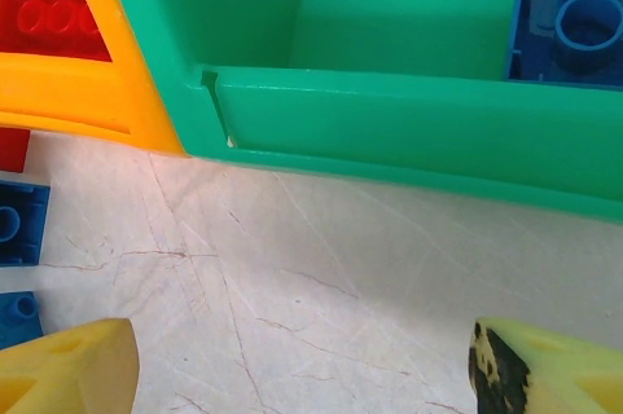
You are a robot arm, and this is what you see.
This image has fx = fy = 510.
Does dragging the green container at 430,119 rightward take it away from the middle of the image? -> yes
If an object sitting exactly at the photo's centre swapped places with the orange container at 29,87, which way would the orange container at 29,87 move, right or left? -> right
